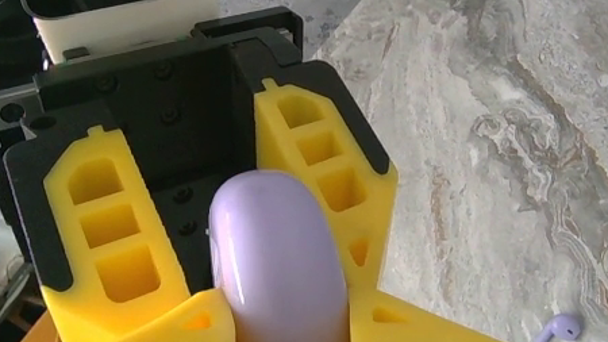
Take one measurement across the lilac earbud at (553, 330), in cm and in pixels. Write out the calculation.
True size ~ 2.6 cm
Endpoints: (538, 335), (578, 324)
Size in pixels = sqrt((578 - 538)**2 + (335 - 324)**2) = 41 px
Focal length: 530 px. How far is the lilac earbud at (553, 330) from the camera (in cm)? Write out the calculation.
Distance = focal length * true size / size in pixels = 530 * 2.6 / 41 = 33.6 cm
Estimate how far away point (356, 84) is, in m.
0.630
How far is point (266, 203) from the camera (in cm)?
8.8
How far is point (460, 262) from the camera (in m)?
0.417
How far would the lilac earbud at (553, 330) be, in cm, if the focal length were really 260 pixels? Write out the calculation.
Distance = focal length * true size / size in pixels = 260 * 2.6 / 41 = 16.5 cm
